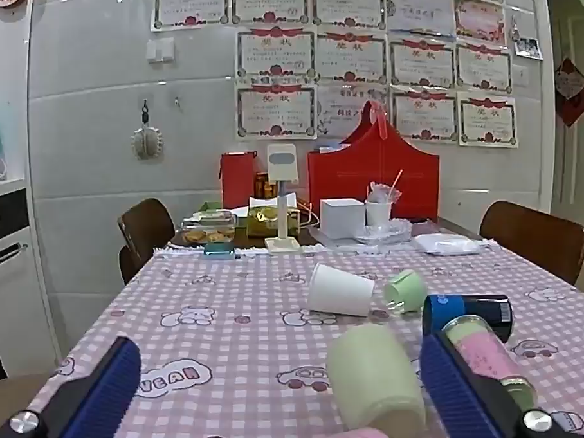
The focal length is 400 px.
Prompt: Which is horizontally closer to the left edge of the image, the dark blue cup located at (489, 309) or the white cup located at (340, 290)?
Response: The white cup.

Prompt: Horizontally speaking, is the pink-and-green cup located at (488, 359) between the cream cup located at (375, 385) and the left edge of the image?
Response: No.

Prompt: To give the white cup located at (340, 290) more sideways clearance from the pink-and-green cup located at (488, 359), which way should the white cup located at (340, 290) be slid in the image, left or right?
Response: Left.

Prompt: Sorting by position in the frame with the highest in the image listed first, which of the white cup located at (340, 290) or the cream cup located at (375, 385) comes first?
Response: The white cup.

